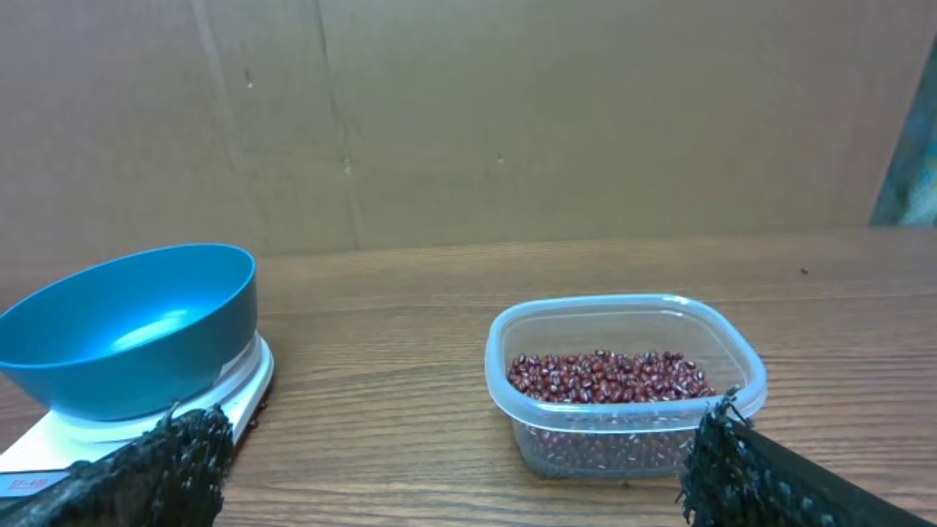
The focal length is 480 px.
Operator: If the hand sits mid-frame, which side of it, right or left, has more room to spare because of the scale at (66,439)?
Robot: Right.
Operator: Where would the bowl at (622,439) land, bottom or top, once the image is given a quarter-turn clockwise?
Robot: Bottom.
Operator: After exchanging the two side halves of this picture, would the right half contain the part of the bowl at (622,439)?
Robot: No.
